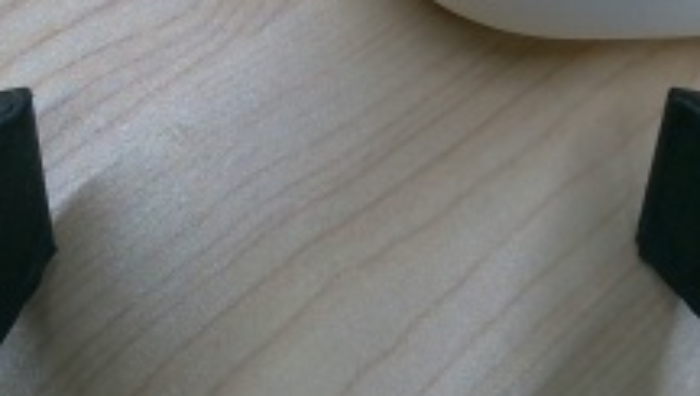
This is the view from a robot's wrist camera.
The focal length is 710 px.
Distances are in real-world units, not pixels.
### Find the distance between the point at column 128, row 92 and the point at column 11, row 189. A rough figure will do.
36 mm.

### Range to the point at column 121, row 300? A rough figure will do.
105 mm.

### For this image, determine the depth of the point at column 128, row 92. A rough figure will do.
113 mm.

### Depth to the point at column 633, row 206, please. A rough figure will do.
120 mm.

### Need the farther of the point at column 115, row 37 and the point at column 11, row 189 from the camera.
The point at column 115, row 37.

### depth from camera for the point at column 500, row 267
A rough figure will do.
114 mm.

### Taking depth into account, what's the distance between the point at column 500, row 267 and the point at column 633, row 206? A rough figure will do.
26 mm.

